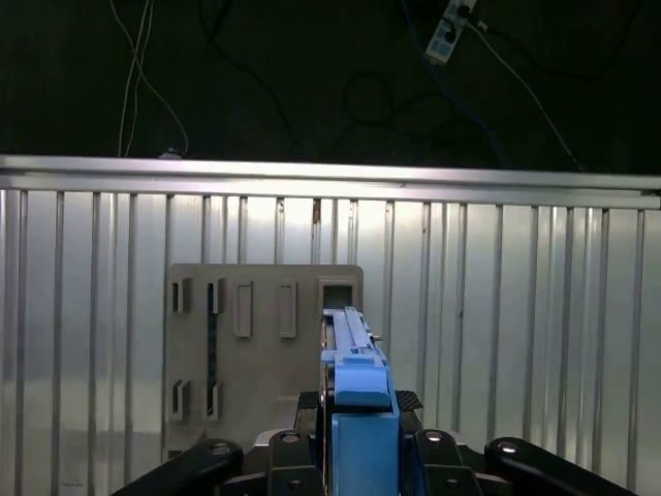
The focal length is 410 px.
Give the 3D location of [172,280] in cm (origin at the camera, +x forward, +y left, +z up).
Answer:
(41.3, 15.7, -2.8)

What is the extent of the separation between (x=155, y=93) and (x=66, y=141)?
316 millimetres

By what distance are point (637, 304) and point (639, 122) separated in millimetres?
1170

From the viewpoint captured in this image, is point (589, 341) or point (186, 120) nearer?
point (589, 341)

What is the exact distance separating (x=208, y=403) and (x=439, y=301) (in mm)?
264

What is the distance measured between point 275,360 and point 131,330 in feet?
0.527

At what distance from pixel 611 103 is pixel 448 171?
1.210 metres

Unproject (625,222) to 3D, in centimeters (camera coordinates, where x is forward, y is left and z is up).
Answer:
(44.8, -32.8, 3.3)

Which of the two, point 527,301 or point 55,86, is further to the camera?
point 55,86

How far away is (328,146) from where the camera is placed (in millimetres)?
1284

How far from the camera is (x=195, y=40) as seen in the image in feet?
4.170

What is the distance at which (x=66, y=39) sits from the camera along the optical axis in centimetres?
127.1

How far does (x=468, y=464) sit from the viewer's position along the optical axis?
0.352ft

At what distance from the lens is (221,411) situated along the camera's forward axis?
1.431ft

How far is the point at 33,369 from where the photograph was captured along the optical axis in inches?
17.38

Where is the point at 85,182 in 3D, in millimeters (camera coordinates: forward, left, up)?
(442, 264, 76)

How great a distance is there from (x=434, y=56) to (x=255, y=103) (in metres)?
0.576

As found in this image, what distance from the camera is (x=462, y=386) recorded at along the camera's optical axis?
0.447m

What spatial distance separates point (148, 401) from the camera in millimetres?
444

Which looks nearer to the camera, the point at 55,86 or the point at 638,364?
the point at 638,364

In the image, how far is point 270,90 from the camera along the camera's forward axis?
1276mm
